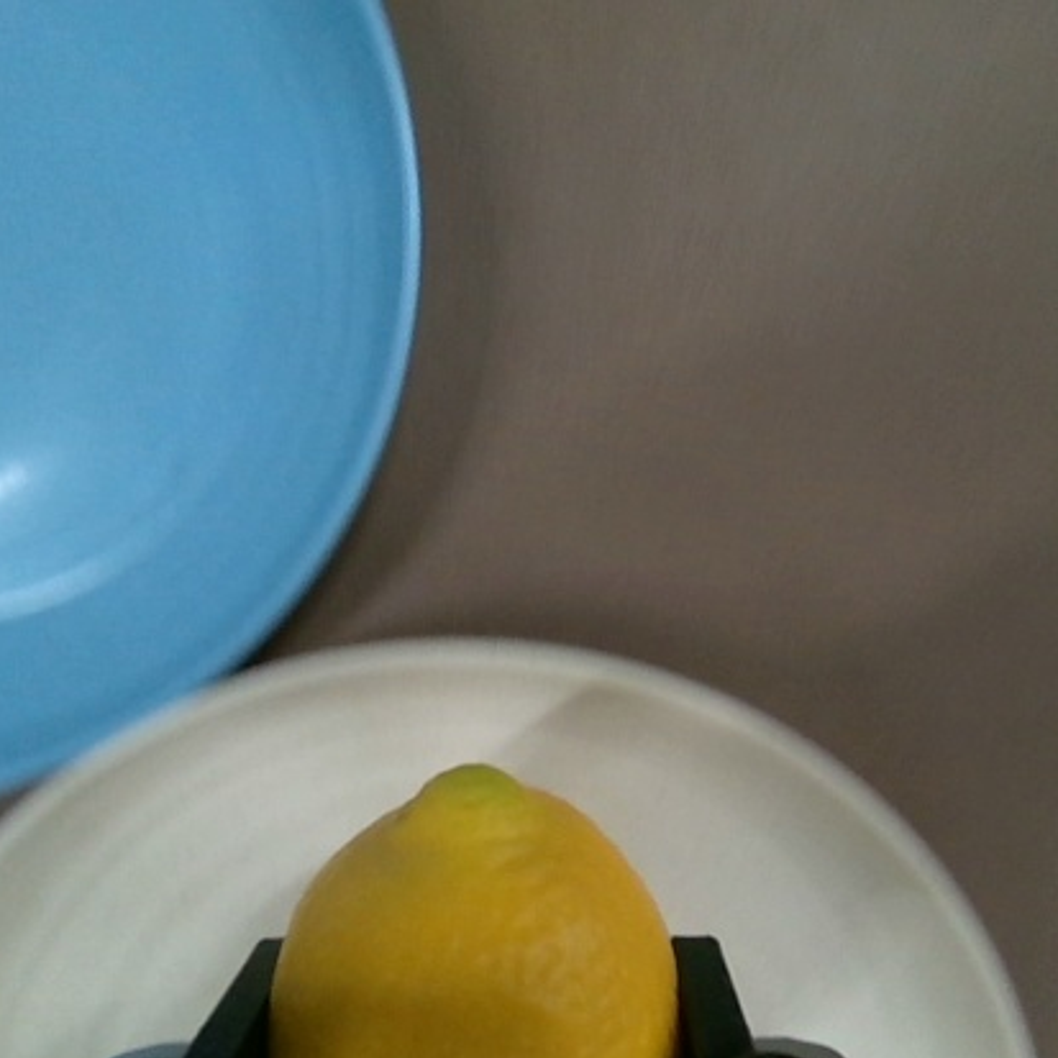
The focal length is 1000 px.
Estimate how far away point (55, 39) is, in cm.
17.7
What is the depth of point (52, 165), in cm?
18.1
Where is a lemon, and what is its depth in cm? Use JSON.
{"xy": [472, 1002], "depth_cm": 12.1}
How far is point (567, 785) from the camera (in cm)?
18.9
